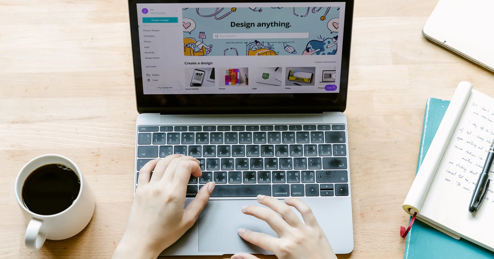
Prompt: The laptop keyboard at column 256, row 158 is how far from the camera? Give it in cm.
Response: 71.9 cm.

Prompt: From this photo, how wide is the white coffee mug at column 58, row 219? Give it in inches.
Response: 3.4 in.

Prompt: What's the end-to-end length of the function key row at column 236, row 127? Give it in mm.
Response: 277 mm.

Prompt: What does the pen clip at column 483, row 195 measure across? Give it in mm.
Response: 4 mm.

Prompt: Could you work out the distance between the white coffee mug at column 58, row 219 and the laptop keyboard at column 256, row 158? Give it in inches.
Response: 10.0 in.

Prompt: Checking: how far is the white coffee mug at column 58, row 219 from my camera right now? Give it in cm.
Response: 64.2 cm.

